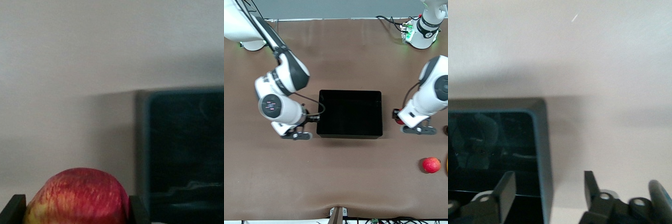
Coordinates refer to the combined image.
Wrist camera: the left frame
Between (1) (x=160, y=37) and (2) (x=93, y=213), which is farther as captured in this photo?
(1) (x=160, y=37)

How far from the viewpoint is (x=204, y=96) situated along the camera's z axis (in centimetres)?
35.7

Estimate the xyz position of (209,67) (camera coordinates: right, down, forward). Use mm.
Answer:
(128, -59, 351)

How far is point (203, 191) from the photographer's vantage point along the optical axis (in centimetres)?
38.3

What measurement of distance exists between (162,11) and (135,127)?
154 mm

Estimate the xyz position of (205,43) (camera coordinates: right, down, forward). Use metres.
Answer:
(0.121, -0.089, 0.344)

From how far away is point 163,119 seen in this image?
357 millimetres

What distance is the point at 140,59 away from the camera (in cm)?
34.0

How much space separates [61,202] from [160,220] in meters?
0.298

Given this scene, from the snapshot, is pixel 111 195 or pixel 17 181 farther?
pixel 17 181

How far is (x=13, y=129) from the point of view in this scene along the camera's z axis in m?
0.341

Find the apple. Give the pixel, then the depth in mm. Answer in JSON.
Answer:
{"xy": [74, 222], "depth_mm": 124}

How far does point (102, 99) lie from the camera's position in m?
0.345

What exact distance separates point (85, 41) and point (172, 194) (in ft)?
0.821

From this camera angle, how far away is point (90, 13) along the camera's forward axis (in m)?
0.323

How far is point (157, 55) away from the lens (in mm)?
341

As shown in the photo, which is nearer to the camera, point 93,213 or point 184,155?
point 93,213

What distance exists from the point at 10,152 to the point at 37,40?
158 millimetres
